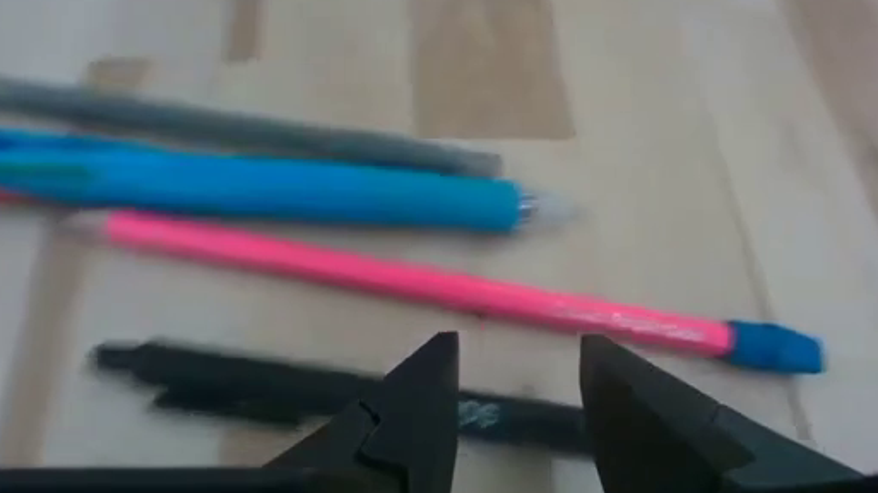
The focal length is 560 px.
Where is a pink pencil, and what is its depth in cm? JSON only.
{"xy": [759, 346], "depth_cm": 13.0}
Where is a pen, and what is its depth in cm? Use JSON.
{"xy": [77, 170], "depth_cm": 12.2}
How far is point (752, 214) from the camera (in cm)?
15.6
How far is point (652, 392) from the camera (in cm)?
7.8
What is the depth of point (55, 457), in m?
0.11
